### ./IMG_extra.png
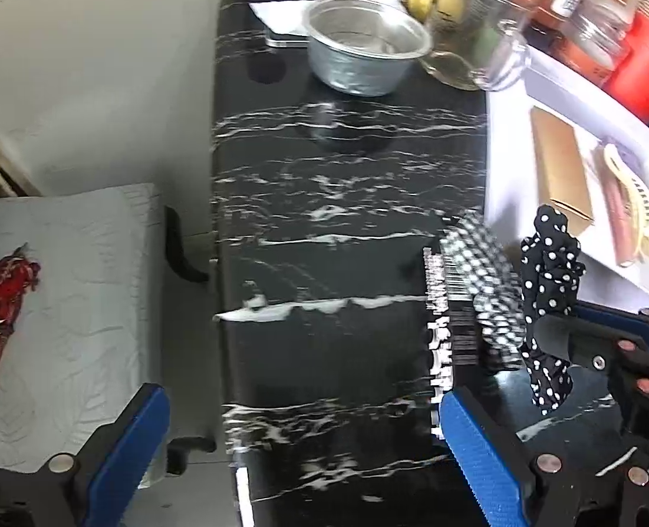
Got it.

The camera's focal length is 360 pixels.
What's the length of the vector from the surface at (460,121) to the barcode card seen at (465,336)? ~0.185 meters
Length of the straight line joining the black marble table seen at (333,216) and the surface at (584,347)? ~0.157 meters
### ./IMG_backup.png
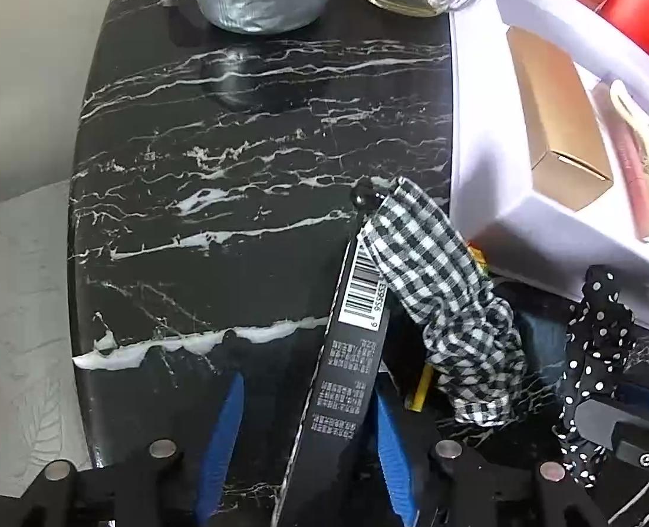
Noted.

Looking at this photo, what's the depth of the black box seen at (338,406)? ~0.101 meters
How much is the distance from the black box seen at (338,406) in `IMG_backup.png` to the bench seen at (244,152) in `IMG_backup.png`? ~0.112 meters
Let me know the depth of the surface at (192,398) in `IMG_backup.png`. ~0.119 meters
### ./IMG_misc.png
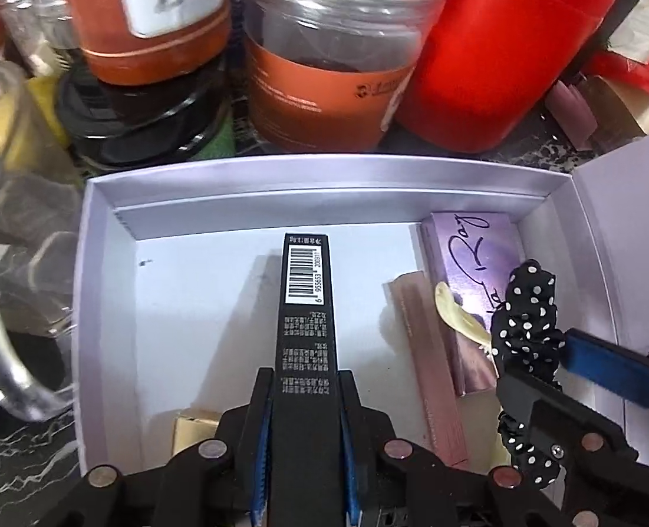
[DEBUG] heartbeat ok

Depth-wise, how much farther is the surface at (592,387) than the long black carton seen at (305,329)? ~0.022 meters
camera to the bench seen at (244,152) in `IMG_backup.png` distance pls ~0.153 meters
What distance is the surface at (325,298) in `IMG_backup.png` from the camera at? ~0.136 meters
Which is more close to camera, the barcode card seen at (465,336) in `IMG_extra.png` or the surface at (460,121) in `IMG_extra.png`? the barcode card seen at (465,336) in `IMG_extra.png`
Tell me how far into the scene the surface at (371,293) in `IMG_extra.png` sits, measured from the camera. ~0.204 meters
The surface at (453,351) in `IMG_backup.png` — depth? ~0.106 meters
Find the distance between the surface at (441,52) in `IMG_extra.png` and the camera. ~0.262 meters
